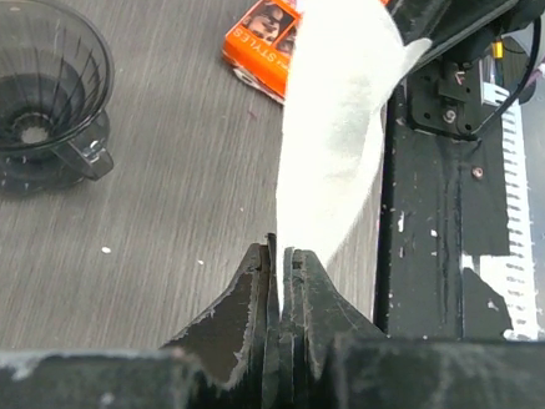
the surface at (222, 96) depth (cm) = 42.3
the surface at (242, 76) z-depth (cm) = 42.8
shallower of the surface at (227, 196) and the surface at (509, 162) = surface at (227, 196)
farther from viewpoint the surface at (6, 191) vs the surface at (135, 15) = surface at (135, 15)
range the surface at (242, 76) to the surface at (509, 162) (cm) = 24.7
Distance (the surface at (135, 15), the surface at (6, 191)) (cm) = 17.3
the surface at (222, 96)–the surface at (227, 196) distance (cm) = 8.4
